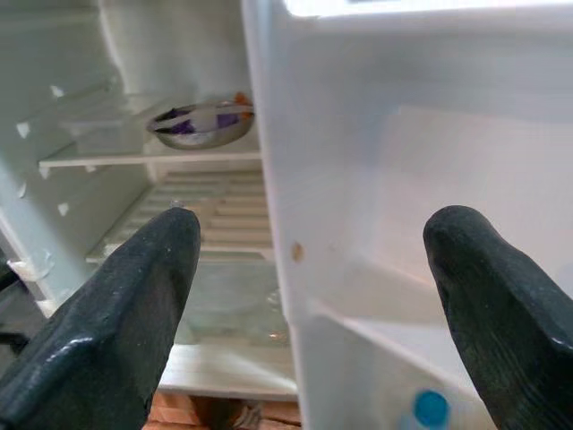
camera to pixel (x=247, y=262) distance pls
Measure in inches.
21.3 inches

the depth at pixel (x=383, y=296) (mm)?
276 millimetres

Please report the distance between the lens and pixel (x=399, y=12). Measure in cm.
14.7 centimetres

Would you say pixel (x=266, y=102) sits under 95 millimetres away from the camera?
no

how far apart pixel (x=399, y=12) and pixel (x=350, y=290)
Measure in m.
0.196 metres

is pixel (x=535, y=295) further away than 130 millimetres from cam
no

